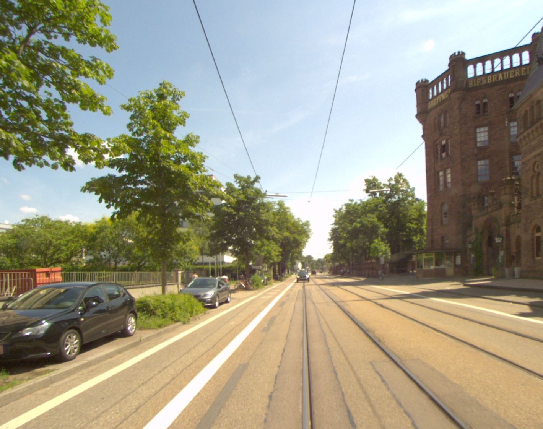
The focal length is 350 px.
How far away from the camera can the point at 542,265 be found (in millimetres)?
19817

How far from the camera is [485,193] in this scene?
34.8 metres

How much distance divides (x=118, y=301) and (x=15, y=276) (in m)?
20.9

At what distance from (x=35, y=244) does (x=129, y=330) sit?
3099 centimetres

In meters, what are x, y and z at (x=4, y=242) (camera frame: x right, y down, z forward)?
(-24.54, 2.92, 34.62)

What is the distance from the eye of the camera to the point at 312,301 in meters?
16.7

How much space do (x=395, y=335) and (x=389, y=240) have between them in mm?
63535

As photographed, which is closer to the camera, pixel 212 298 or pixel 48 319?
pixel 48 319

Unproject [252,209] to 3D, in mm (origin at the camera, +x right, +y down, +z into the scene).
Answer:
(-1392, -267, 29399)

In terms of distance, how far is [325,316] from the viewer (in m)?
11.5

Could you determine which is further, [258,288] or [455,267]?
[455,267]

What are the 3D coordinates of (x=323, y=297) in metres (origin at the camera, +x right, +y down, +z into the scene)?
(3.01, 4.72, 19.19)

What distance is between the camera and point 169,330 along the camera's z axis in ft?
34.1

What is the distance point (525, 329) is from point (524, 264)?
59.4ft

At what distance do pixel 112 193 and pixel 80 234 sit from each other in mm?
29488

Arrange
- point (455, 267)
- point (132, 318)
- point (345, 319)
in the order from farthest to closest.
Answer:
point (455, 267) > point (345, 319) > point (132, 318)

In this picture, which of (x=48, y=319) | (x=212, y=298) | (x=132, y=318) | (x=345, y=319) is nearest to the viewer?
(x=48, y=319)

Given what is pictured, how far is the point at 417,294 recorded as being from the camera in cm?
1824

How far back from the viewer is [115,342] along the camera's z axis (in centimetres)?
878

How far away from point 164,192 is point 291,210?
4721 cm

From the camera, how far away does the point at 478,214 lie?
31538 millimetres

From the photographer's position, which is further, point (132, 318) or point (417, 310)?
point (417, 310)

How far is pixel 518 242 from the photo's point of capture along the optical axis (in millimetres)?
23939
